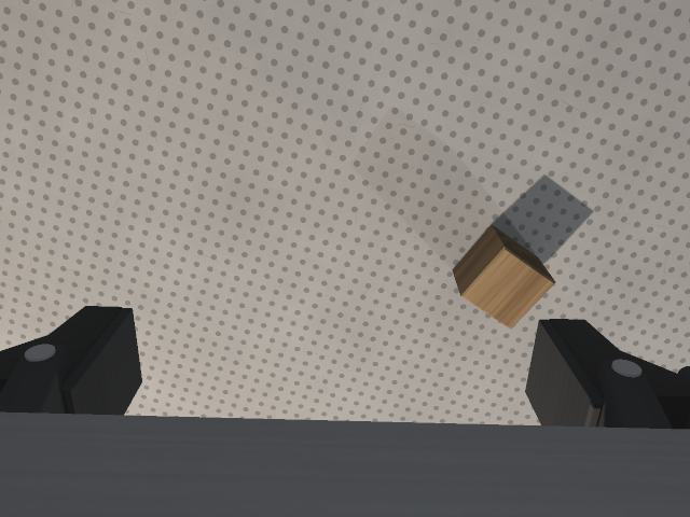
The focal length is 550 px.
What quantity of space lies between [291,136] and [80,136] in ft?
0.37

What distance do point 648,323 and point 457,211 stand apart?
137 millimetres

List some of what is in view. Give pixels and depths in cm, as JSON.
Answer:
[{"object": "block", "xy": [501, 277], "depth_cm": 28.3}]

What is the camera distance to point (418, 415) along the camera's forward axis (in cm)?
36.2

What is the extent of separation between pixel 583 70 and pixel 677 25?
0.150 ft

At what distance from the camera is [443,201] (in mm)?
304

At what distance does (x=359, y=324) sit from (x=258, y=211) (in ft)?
0.30

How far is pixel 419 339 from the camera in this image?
339 mm

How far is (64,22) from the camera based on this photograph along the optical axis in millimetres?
274

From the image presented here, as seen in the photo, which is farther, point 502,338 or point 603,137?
point 502,338

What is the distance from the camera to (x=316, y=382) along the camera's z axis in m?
0.35

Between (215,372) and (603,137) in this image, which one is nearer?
(603,137)

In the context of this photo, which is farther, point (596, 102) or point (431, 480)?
point (596, 102)

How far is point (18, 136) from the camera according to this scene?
0.30 meters

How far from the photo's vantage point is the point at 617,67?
273 mm

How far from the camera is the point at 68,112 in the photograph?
292 mm

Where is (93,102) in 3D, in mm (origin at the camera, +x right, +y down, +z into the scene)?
(-132, -82, 290)

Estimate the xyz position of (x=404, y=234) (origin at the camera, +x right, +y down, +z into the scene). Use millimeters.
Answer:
(34, -14, 312)
